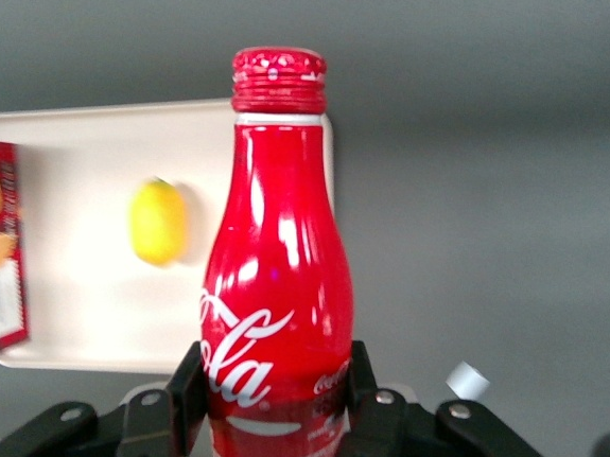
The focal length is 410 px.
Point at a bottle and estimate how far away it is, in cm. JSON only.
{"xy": [276, 304], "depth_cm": 10.7}
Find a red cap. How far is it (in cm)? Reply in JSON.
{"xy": [278, 80], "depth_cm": 10.4}
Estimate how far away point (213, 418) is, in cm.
12.5
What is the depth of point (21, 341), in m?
0.431
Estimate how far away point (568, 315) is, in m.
0.371
